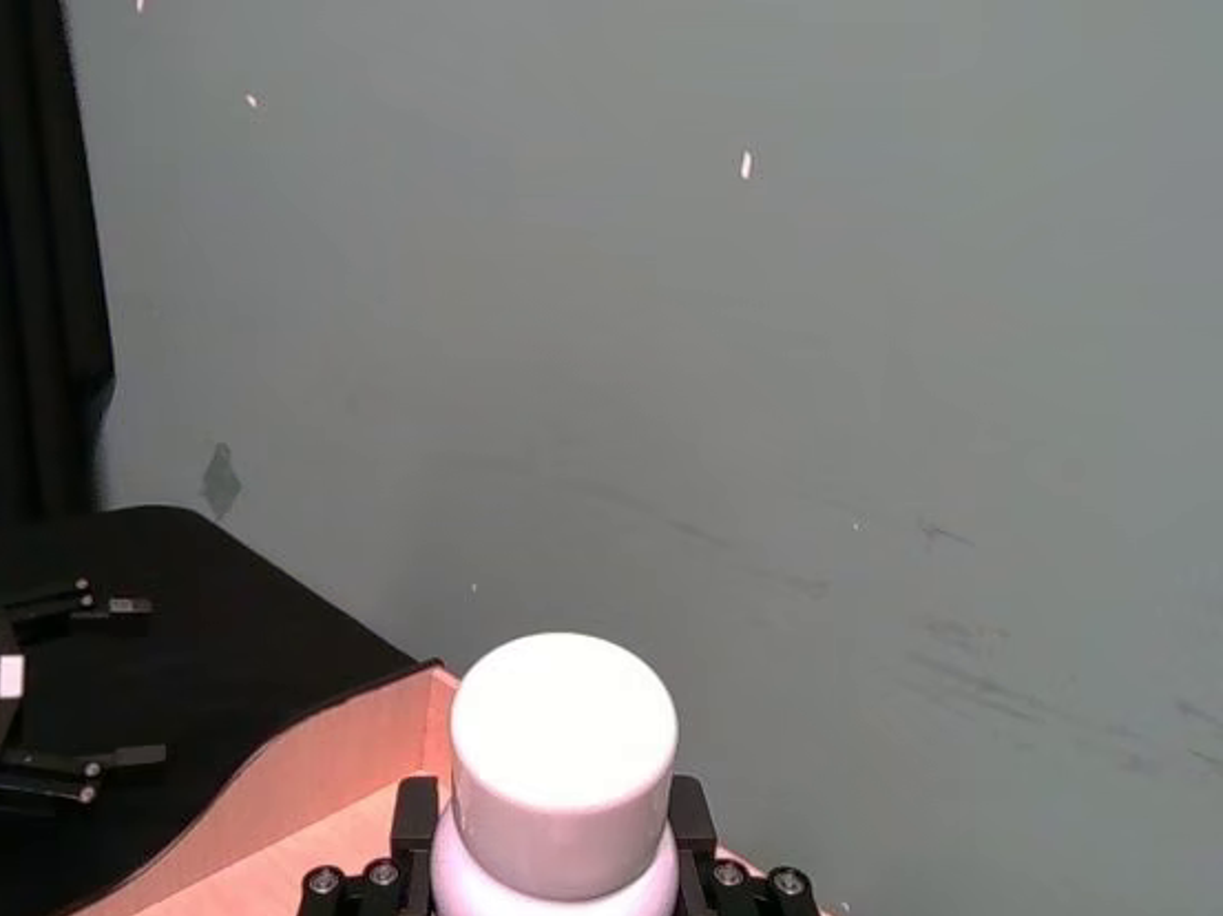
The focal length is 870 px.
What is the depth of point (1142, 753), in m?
0.347
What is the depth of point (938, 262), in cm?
36.2
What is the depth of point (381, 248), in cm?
60.1
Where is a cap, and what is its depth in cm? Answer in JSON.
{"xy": [562, 720], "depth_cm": 12.9}
